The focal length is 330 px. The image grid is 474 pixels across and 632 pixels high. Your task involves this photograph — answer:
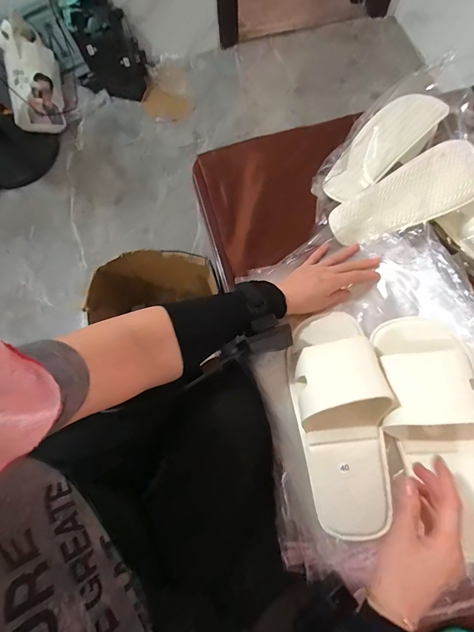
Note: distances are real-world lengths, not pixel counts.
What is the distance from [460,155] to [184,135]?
142.2cm

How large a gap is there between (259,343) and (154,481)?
0.723ft

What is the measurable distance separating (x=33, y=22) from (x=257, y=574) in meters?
2.235

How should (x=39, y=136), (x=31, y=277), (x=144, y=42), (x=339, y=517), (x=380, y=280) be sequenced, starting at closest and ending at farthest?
(x=339, y=517)
(x=380, y=280)
(x=31, y=277)
(x=39, y=136)
(x=144, y=42)

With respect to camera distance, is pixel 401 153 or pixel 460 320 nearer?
pixel 460 320

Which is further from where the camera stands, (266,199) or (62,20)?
(62,20)

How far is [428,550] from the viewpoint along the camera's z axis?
1.008ft

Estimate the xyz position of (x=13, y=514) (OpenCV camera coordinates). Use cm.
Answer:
(-15.4, 13.7, 22.6)

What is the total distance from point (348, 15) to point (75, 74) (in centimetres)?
154.7

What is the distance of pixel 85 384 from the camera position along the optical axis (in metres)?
0.290

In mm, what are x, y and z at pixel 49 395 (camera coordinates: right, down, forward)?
(-138, 59, 242)

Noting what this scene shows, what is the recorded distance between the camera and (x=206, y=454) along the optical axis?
0.440 meters

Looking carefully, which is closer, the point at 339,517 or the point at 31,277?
the point at 339,517

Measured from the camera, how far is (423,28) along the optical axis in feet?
5.819

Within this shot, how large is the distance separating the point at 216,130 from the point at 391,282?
1431mm

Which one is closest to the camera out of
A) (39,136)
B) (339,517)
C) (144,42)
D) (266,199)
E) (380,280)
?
(339,517)

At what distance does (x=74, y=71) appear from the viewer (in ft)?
5.322

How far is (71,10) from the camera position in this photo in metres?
1.367

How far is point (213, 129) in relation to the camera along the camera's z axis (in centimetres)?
159.5

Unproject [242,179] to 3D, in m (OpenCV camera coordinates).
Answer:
(0.009, -0.234, 0.565)

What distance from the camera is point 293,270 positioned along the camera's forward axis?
51.1cm

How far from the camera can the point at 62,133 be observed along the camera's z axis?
1.587 meters

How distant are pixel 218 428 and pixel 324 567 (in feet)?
0.660
